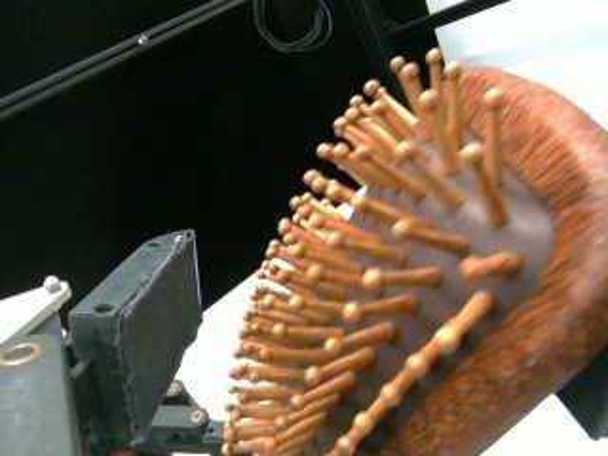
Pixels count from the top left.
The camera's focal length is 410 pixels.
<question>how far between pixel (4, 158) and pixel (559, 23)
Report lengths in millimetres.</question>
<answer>1590 mm</answer>
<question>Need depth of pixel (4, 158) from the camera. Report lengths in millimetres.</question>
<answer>1045 mm</answer>
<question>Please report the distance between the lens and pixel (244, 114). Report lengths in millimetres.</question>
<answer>1359 mm</answer>
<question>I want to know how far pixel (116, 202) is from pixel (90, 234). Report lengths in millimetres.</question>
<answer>116 mm</answer>
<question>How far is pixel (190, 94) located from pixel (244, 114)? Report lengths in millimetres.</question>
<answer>183 mm</answer>
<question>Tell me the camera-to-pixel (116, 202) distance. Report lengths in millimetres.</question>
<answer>1193 mm</answer>
